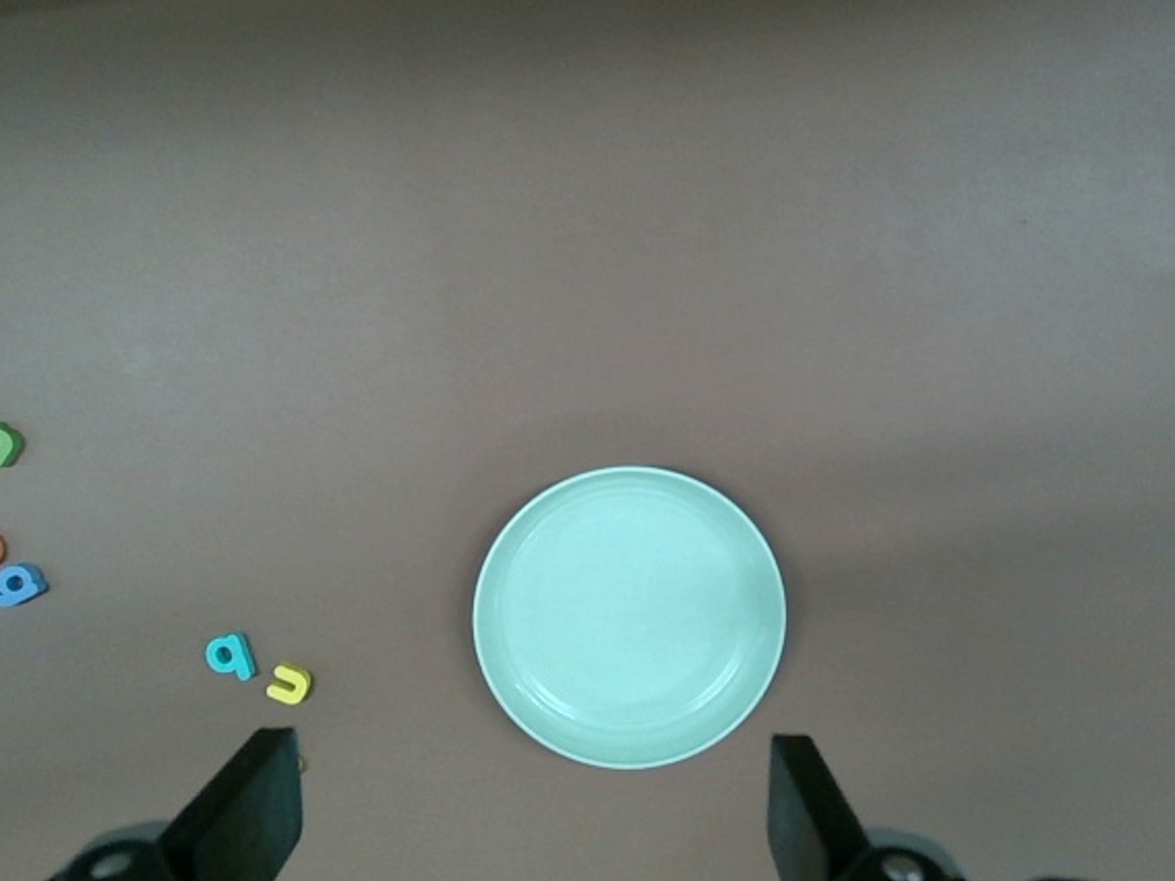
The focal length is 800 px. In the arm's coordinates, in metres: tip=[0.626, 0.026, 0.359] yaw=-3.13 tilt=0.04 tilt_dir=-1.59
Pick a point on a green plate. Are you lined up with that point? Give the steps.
Green plate: at (627, 613)
Going straight down, the gripper lands at: (572, 508)
Gap right in the picture ≈ 0.035 m
Gap up in the picture ≈ -0.070 m
Picture right, in the arm's axes = (cos(yaw), sin(yaw)) = (cos(-3.13), sin(-3.13)) = (-1.000, -0.012)
Picture up, in the arm's axes = (-sin(yaw), cos(yaw)) = (0.012, -1.000)
Move = gap right × picture right + gap up × picture up = 0.035 × (-1.000, -0.012) + (-0.070) × (0.012, -1.000) = (-0.036, 0.070) m
New position = tip + move = (0.626, 0.026) + (-0.036, 0.070) = (0.590, 0.096) m
Distance to move = √((-0.036)² + 0.070²) = 0.079 m
Lined up (within 0.02 m)? 0.079 ≥ 0.02, so no
